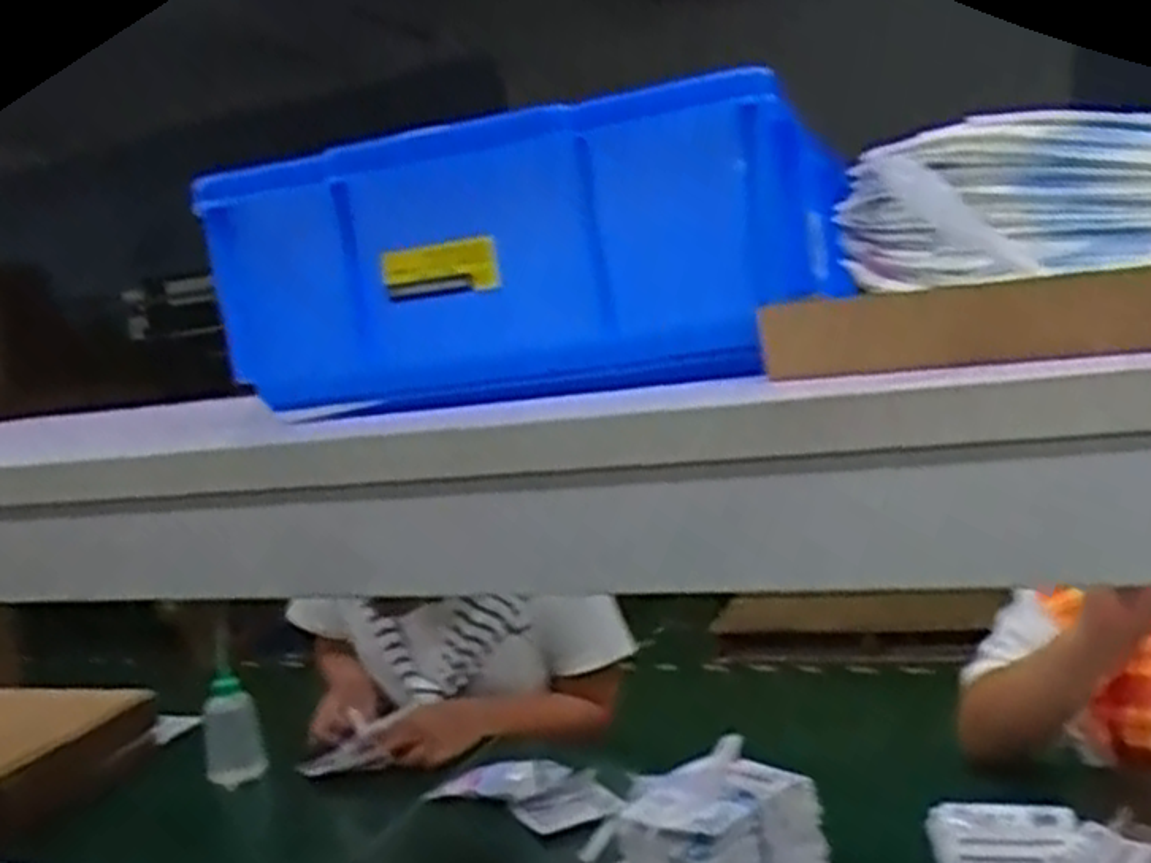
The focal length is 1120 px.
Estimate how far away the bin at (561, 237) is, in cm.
48.5
